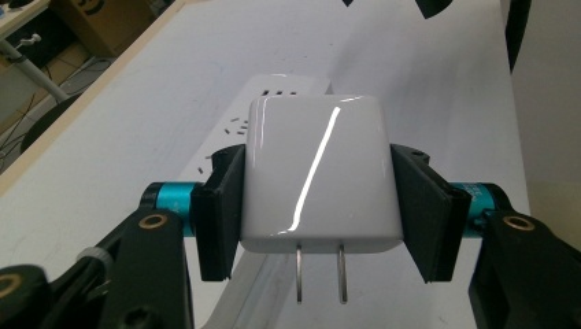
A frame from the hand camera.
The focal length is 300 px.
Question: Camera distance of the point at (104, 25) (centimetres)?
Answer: About 211.5 centimetres

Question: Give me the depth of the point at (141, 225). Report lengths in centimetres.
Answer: About 6.9 centimetres

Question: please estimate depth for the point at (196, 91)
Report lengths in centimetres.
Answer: About 36.5 centimetres

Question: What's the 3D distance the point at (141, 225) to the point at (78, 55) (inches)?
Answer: About 108.2 inches

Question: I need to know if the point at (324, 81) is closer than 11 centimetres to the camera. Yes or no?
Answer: No

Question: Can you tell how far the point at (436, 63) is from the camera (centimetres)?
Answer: About 28.0 centimetres

